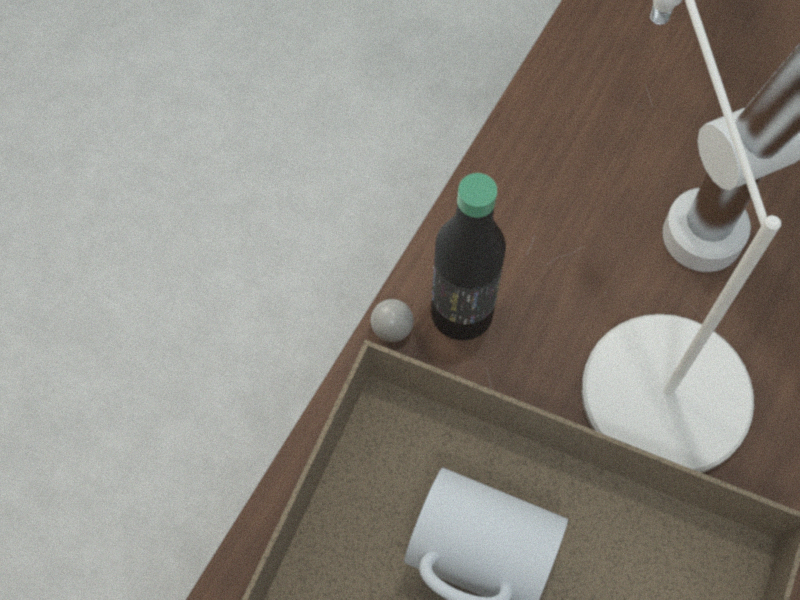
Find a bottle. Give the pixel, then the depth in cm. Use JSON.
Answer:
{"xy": [468, 262], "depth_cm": 95.7}

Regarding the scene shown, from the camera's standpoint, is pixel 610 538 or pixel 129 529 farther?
pixel 129 529

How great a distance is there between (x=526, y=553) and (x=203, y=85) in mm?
1555

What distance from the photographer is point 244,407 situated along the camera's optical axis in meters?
1.985

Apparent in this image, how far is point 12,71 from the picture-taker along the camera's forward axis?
89.55 inches

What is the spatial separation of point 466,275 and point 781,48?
0.508 meters

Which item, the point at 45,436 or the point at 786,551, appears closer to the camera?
the point at 786,551

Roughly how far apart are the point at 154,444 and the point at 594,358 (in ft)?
3.555

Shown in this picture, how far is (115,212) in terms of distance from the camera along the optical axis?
214.3cm

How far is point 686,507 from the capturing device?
1.024 m

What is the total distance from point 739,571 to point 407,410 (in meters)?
0.322

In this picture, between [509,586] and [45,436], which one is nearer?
[509,586]

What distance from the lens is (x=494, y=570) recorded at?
92.6 cm

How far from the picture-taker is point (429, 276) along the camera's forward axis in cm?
112.2

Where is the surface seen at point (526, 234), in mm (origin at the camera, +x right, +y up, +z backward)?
(125, 65, -1141)

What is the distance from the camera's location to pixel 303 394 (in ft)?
6.547

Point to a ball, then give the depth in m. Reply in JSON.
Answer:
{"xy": [392, 320], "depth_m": 1.060}

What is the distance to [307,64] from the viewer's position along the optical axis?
7.494 feet

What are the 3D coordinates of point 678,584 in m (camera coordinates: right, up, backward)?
(0.240, -0.245, -0.996)
